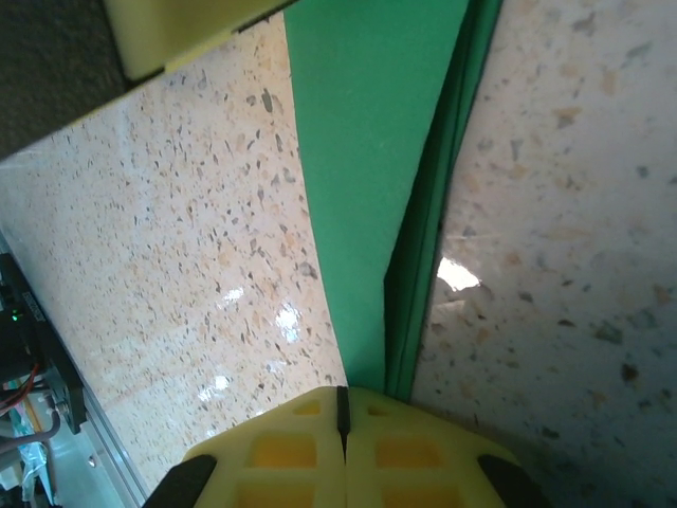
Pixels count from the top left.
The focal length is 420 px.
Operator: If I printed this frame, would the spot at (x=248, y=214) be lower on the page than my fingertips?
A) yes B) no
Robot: B)
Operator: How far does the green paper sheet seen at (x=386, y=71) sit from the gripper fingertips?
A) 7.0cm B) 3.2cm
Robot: A)
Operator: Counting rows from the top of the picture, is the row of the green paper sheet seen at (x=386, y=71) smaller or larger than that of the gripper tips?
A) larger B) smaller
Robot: B)
